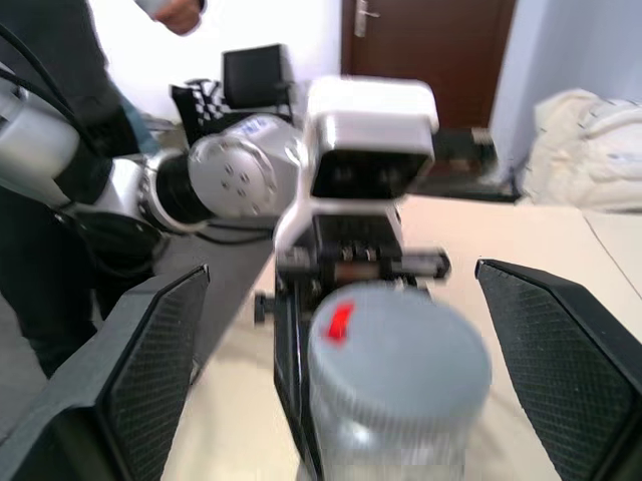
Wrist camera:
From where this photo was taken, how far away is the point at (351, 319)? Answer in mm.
about 102 millimetres
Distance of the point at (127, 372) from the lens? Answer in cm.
about 6.0 centimetres
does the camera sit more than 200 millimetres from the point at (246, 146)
yep
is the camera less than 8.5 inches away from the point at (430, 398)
yep
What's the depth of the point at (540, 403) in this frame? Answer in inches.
about 3.0 inches
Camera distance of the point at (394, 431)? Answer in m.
about 0.084 metres
